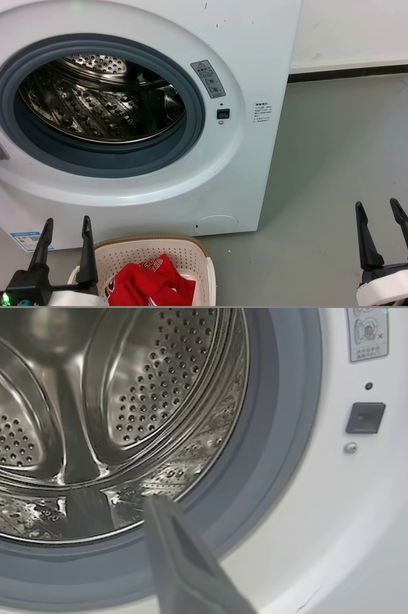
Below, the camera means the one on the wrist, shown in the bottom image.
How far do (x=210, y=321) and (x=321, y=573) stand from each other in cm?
43.7

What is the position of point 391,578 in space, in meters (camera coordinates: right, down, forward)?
(0.143, 0.094, 0.431)

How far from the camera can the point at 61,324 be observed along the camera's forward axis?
65.0 centimetres

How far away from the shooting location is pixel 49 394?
2.254 ft

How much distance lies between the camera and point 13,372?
0.65 metres

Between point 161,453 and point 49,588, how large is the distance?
15.90 inches

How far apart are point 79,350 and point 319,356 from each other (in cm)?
41.6

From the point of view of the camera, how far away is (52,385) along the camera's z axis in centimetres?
68.3

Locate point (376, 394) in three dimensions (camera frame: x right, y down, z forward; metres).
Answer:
(0.113, -0.045, 0.376)

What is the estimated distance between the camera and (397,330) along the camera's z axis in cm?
35.8

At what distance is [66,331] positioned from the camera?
0.66 metres

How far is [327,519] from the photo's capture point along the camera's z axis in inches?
16.23

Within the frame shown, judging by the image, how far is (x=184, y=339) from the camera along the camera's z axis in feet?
2.39

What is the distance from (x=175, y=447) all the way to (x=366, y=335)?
0.43 meters

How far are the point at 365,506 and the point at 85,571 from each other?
0.22 meters

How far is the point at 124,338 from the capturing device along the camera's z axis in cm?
69.3

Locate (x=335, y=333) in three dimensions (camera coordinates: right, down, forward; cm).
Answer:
(8.0, -8.1, 34.7)

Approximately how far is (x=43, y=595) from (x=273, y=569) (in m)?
0.19
